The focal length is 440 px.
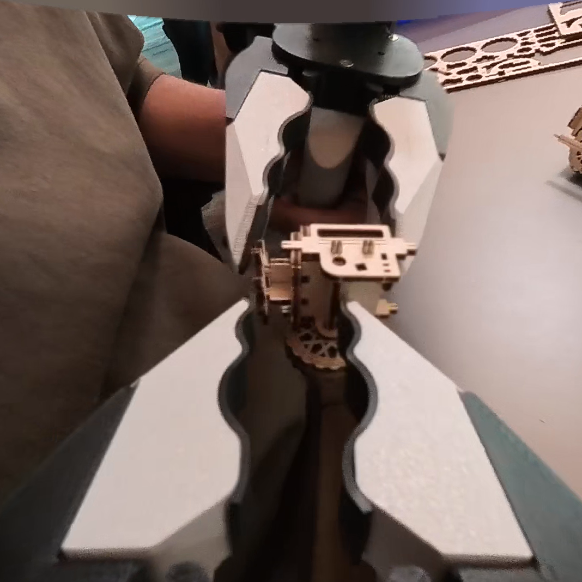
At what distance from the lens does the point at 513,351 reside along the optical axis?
21.0cm

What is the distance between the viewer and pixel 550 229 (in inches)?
10.27

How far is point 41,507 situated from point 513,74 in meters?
0.457

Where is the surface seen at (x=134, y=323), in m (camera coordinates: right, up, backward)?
(-0.068, -0.016, -0.194)

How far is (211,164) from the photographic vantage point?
35.7 centimetres

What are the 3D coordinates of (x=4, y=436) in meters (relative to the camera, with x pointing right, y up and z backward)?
(-0.078, -0.041, -0.118)

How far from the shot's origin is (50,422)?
0.427 ft

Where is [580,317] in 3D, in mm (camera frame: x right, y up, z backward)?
(143, -15, -213)

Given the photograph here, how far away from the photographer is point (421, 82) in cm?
21.4

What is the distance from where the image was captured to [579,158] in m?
0.280

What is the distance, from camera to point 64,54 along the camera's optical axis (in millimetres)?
207

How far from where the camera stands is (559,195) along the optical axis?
11.00 inches

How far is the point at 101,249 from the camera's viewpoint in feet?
0.556
